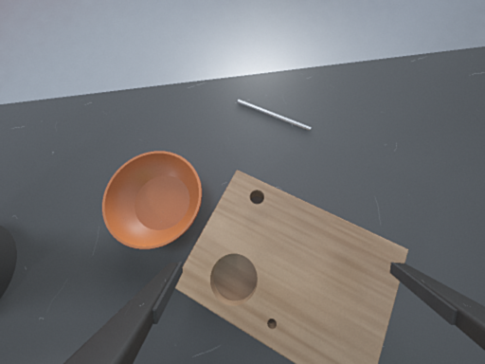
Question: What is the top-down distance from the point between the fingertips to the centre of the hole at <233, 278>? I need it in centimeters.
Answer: 3 cm

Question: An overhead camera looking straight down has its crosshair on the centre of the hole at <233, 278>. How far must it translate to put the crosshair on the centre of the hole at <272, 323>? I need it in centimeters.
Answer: 3 cm

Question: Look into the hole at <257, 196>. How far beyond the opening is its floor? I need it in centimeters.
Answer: 2 cm

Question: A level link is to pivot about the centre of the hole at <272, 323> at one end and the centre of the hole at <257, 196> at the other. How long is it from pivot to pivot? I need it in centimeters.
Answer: 7 cm

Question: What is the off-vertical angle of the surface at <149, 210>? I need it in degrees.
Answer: 90 deg

